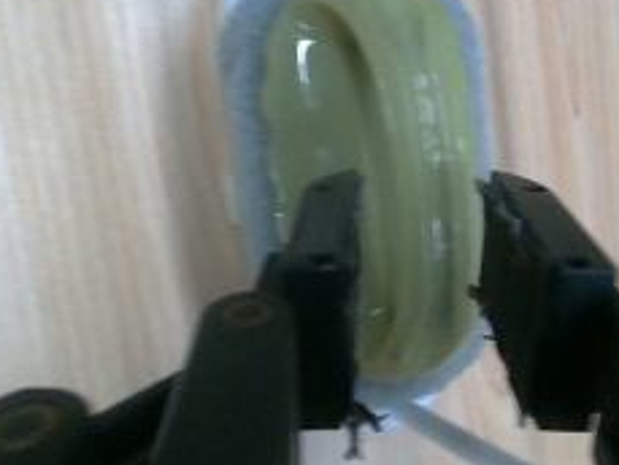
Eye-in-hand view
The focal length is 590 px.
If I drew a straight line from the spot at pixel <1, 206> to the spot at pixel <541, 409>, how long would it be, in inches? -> 6.0
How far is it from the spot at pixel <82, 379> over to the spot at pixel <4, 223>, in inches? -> 2.0
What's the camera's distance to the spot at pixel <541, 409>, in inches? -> 3.1
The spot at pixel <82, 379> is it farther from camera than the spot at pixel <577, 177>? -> No.
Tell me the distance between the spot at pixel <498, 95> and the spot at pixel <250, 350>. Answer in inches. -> 8.1
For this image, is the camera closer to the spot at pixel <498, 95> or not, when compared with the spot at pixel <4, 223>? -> No.
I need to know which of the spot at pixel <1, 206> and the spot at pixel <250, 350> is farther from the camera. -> spot at pixel <1, 206>
